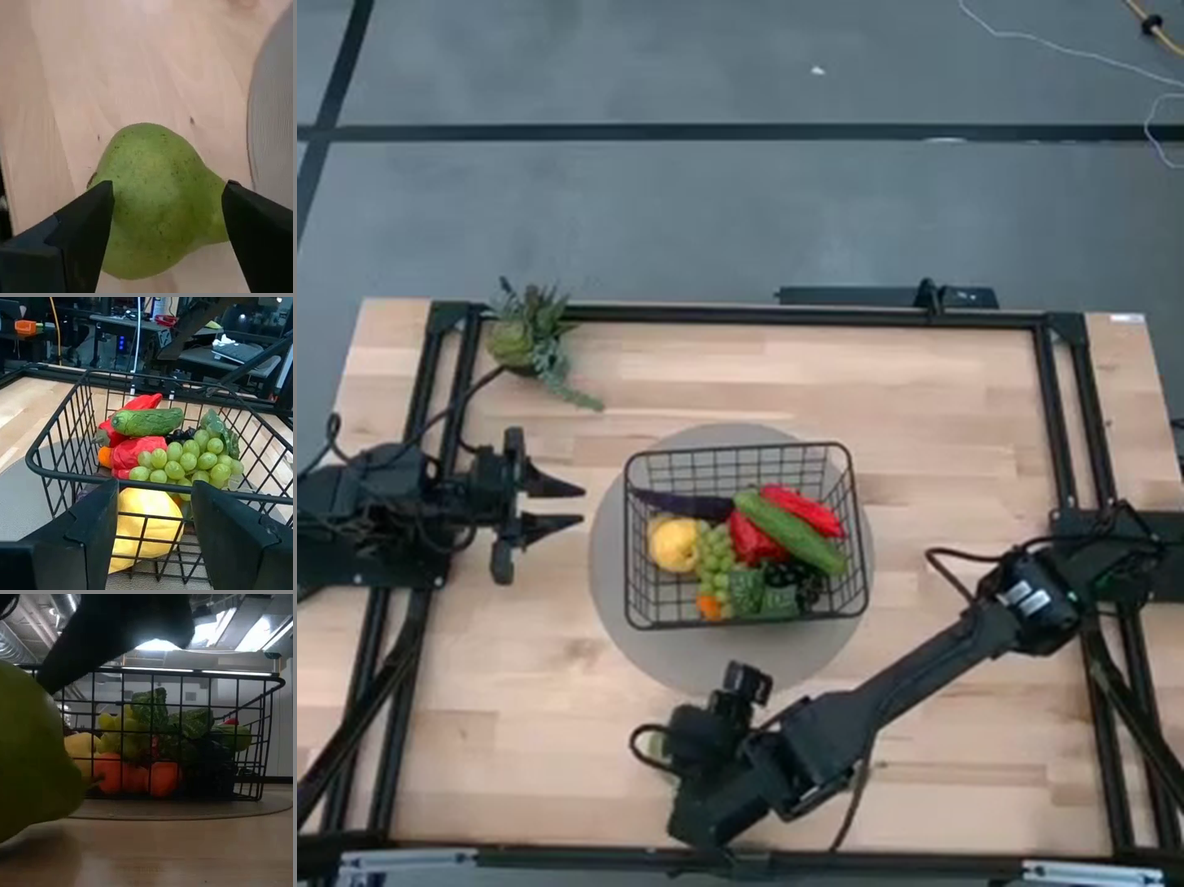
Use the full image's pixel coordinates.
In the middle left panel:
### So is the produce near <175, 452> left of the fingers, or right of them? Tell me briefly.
Right for the produce near <175, 452>.

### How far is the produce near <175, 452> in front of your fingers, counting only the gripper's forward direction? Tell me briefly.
That'd be 0.181 metres.

